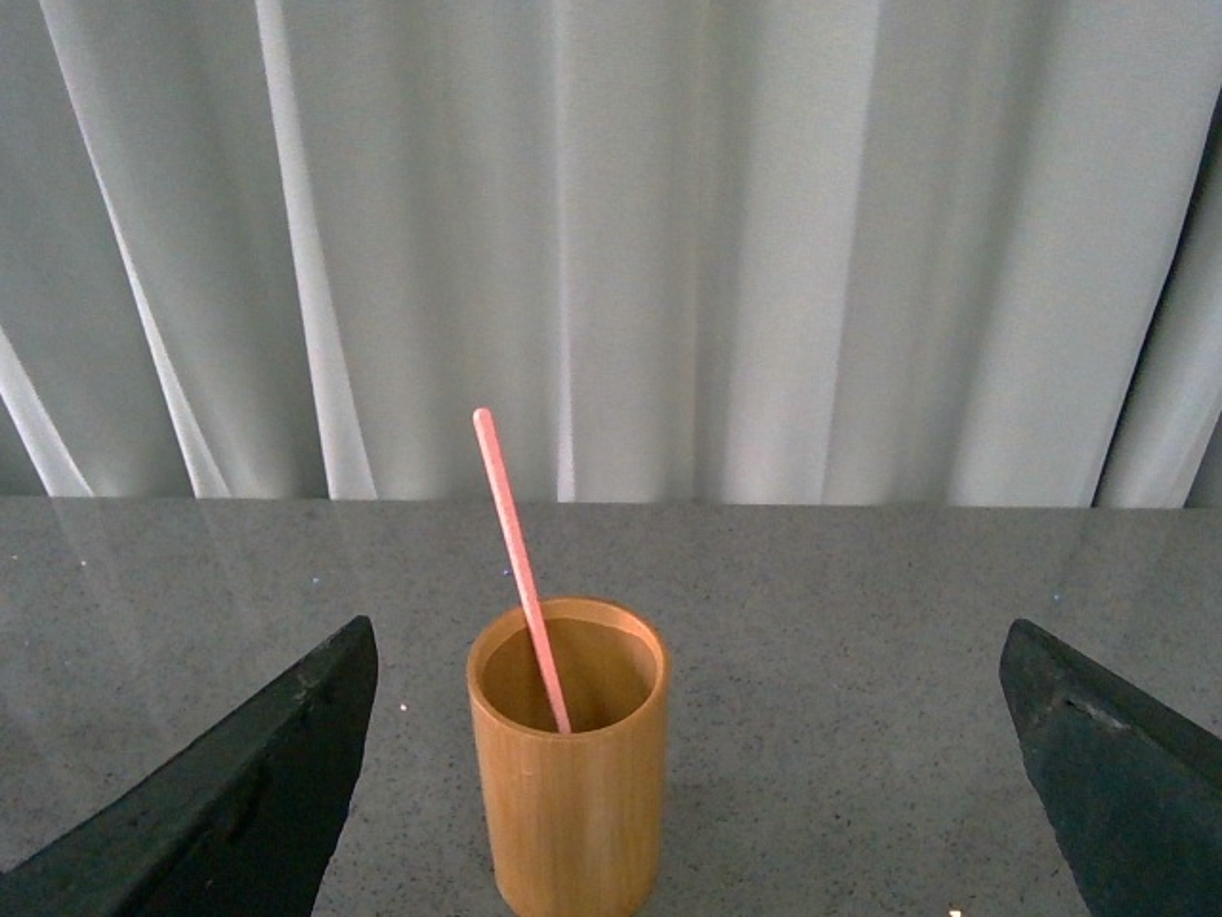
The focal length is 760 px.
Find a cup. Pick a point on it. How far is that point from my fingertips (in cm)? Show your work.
Where the fingertips would meet: pixel (671, 639), depth ≈ 10.0 cm
Cup: pixel (569, 801), depth ≈ 29.2 cm
Ahead = object depth - fingertip depth = 29.2 - 10.0 = 19.2 cm
Right of the fingertips ≈ -2.4 cm
Down from the fingertips ≈ 10.6 cm
Total distance = √(ahead² + right² + down²) = √(19.2² + (-2.4)² + 10.6²) = 22.1 cm
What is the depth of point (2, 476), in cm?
69.1
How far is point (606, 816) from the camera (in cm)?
30.1
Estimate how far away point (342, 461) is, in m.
0.65
